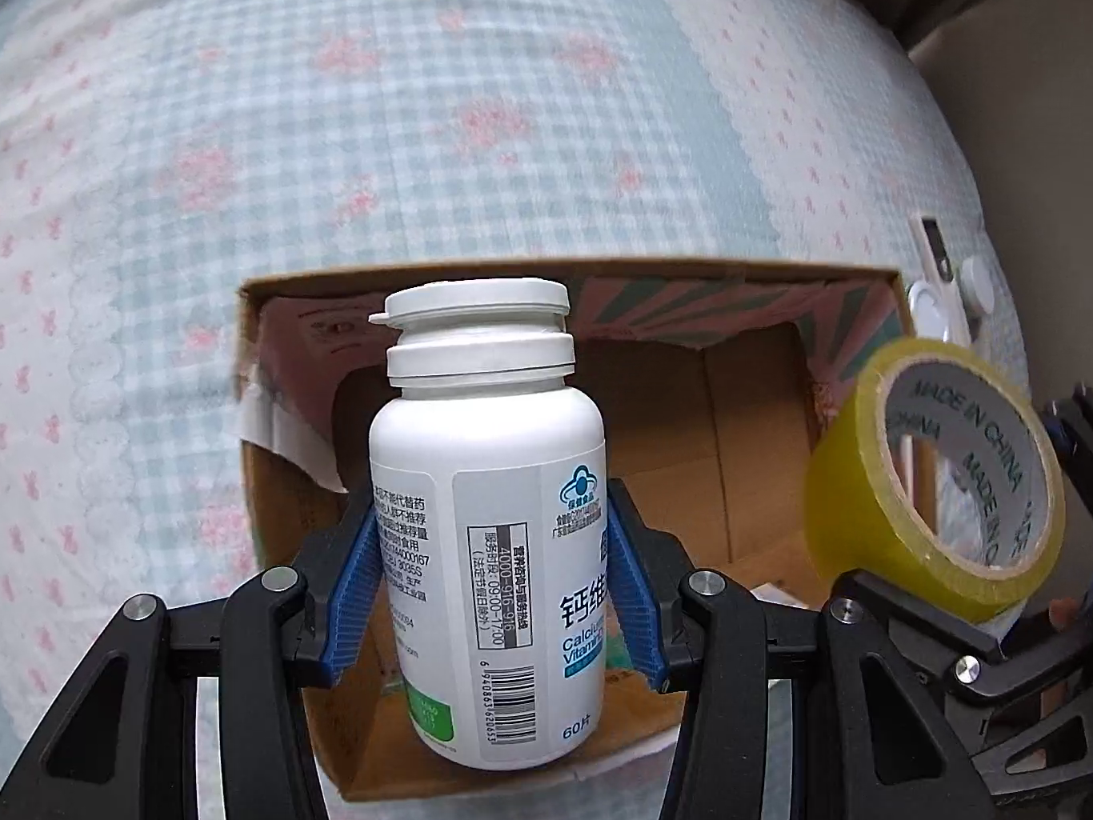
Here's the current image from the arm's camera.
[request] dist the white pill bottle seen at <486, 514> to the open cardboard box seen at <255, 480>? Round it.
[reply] 3 in.
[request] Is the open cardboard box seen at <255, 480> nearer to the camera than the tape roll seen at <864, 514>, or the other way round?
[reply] The tape roll.
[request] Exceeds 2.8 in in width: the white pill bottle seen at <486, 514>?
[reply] No.
